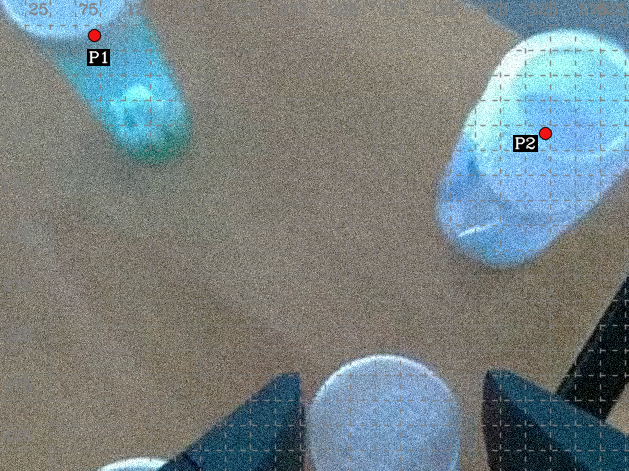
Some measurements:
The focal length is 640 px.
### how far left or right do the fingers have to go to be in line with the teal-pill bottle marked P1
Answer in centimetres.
left 5.9 cm

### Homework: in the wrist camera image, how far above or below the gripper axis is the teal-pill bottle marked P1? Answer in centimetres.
up 5.9 cm

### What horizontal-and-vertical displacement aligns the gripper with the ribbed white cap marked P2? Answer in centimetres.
right 2.7 cm and up 4.2 cm

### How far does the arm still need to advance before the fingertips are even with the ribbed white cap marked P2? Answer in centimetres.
2.3 cm

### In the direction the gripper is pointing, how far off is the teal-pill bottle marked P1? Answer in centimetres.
3.6 cm

